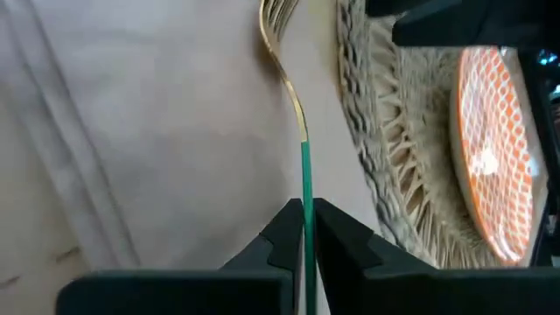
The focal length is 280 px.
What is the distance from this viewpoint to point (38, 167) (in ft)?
0.23

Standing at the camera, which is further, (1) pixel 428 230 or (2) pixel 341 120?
(1) pixel 428 230

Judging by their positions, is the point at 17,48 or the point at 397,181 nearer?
the point at 17,48

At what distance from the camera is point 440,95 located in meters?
0.24

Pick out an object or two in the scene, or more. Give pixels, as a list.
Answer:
- fork (307,175)

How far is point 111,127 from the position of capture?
3.16 inches

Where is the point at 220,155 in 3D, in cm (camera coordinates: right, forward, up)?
(-2.2, 9.9, 0.2)

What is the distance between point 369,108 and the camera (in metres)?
0.17

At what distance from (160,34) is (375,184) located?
0.13 metres

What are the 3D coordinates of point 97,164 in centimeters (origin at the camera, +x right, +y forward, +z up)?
(-5.1, 7.7, -0.1)

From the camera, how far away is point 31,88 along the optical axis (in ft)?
0.23

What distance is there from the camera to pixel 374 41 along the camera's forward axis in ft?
0.61

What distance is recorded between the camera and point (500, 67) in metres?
0.30

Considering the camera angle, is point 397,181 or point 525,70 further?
point 525,70

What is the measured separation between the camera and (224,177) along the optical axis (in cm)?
10.0

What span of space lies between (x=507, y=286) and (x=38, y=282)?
0.10 metres

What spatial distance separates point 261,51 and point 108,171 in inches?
2.94

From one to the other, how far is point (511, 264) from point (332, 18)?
0.839ft
